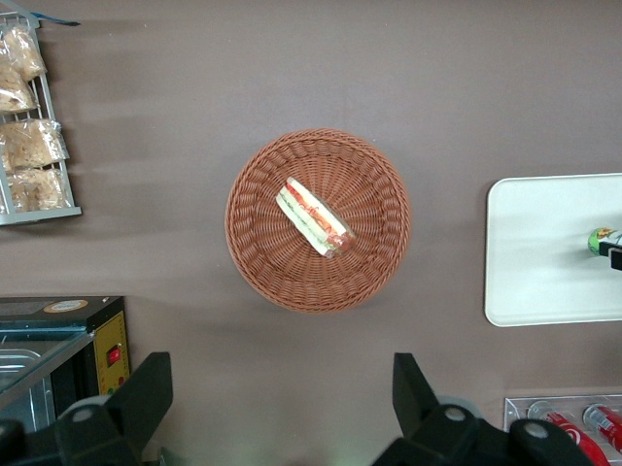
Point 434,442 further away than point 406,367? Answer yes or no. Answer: No.
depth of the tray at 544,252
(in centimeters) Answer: 63.6
